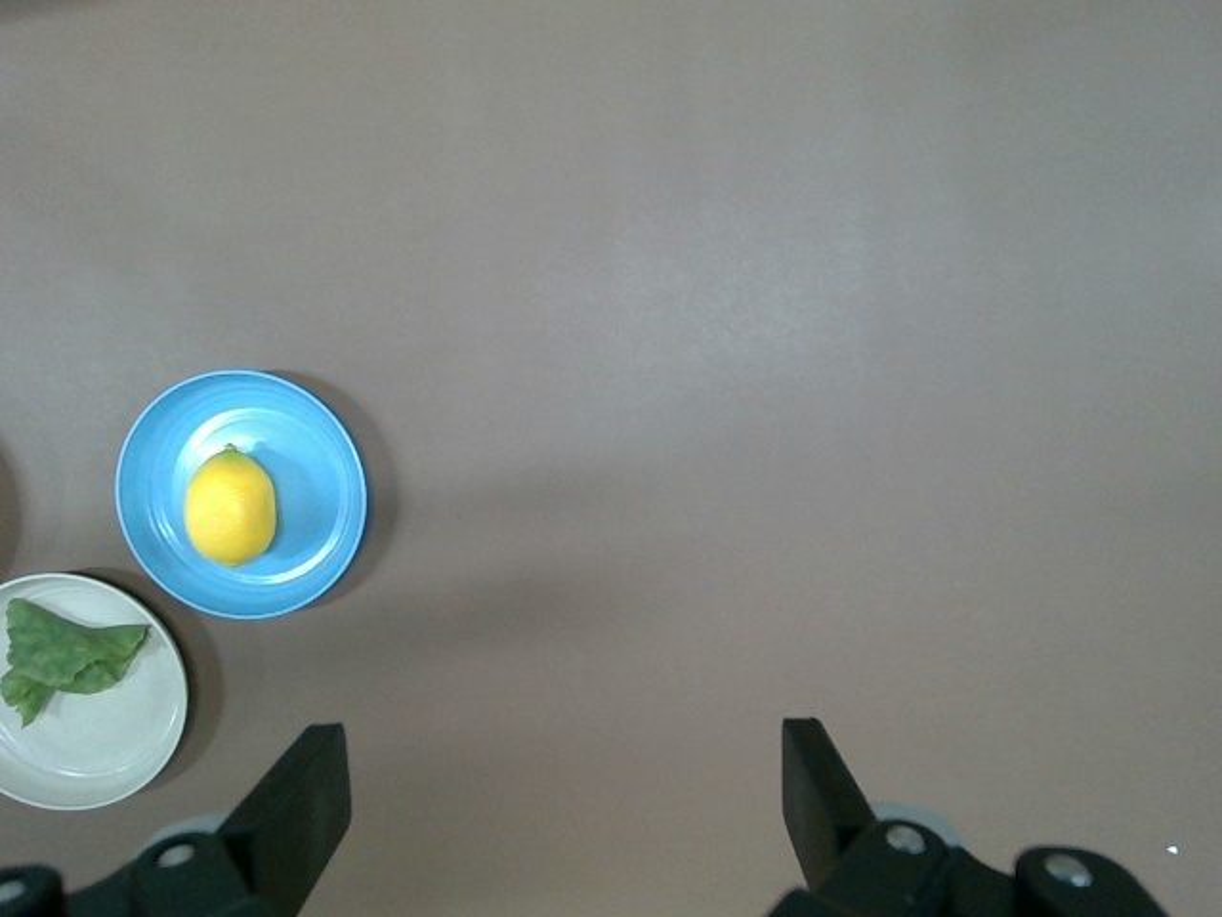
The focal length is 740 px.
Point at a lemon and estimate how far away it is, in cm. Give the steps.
Location: (230, 507)
Endpoints: (200, 554), (262, 467)
Size in the image = √((262 - 200)² + (554 - 467)²) = 107 px
Physical size ≈ 7.7 cm
Distance = focal length × physical size / size in the image = 740 × 7.7 / 107 = 53.3 cm
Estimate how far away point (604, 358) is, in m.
0.59
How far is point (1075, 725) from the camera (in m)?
0.62
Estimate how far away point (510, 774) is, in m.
0.63
